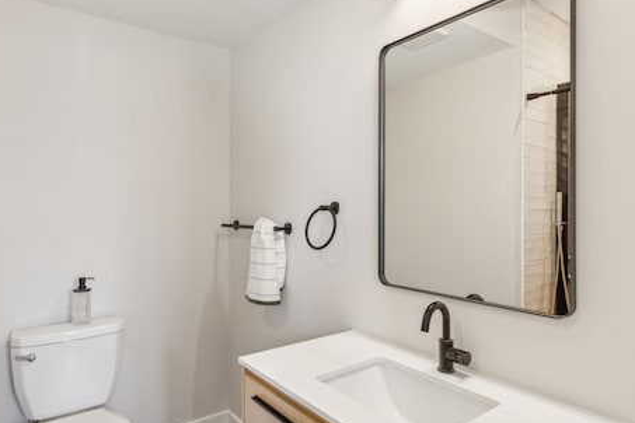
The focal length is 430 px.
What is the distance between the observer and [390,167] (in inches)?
60.7

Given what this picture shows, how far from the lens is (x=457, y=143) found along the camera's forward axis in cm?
135

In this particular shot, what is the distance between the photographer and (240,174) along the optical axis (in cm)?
249

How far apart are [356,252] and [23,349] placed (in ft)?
4.86

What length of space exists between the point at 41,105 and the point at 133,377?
4.69 ft

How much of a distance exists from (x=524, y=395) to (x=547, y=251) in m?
0.38

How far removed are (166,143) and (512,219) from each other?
6.07 ft

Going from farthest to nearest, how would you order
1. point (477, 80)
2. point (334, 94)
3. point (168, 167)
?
1. point (168, 167)
2. point (334, 94)
3. point (477, 80)

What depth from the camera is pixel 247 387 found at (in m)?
1.37

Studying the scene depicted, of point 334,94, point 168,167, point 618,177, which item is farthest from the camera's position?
point 168,167

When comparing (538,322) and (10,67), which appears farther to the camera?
(10,67)

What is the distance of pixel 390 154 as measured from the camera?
154cm

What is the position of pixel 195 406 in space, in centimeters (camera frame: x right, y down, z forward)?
(-71, 113, 245)

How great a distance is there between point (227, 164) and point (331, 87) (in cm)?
101

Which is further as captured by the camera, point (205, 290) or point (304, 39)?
point (205, 290)

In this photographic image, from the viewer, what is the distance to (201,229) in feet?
8.14

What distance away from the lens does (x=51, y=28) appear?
2.05 metres

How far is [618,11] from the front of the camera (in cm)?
99

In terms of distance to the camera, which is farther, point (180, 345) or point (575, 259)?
point (180, 345)

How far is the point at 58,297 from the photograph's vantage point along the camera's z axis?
80.5 inches

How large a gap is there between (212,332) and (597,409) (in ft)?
6.57

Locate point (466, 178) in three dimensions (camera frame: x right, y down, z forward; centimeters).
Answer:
(46, -10, 132)

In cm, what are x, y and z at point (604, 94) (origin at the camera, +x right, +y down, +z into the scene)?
(67, -27, 101)
